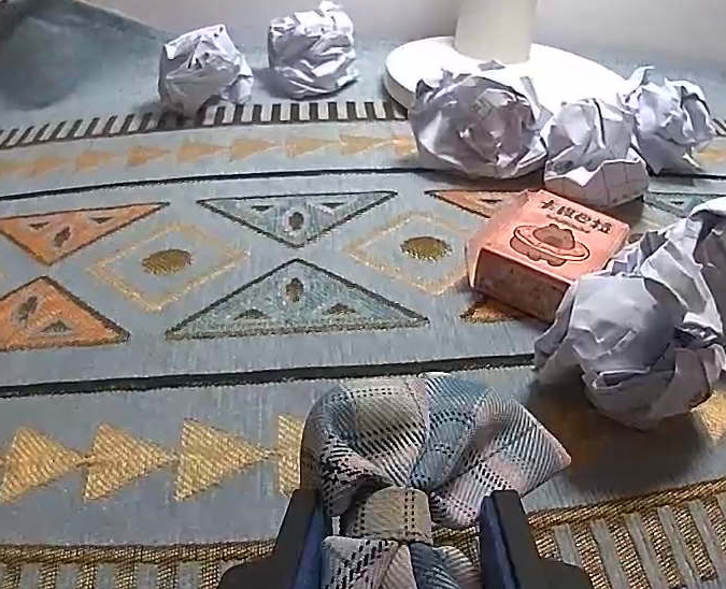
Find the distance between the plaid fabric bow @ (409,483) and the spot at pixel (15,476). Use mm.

116 millimetres

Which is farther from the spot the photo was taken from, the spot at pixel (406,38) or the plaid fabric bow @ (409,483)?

the spot at pixel (406,38)

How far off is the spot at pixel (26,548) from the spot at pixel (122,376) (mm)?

65 millimetres

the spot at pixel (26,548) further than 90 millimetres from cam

yes

